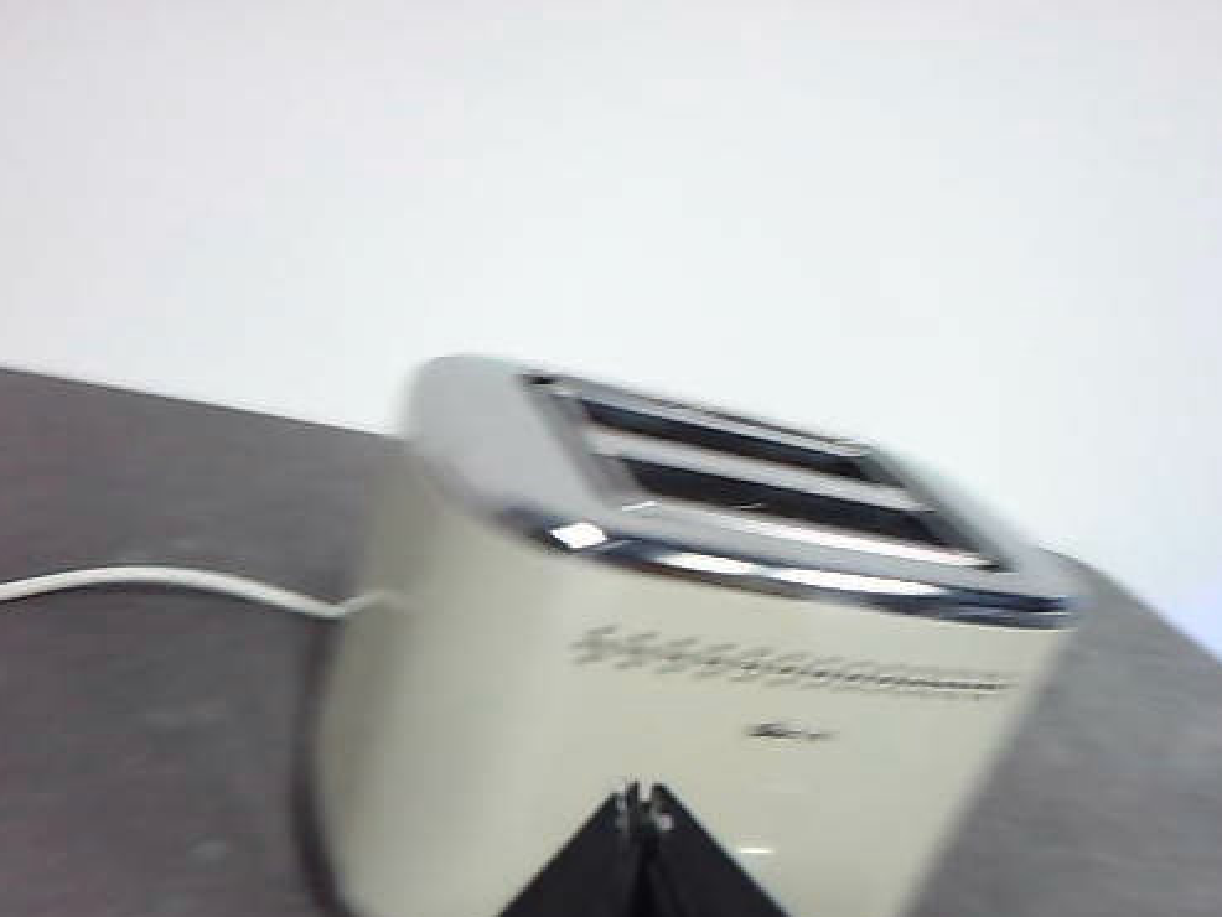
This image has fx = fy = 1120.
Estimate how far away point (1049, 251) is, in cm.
92.6
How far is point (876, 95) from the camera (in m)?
0.81
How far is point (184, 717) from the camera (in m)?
0.47
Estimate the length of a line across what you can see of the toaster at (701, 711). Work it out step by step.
Physical size ≈ 23.8 cm
Opposite edges: (341, 629), (979, 775)
Size in pixels = √((979 − 341)² + (775 − 629)²) = 654 px
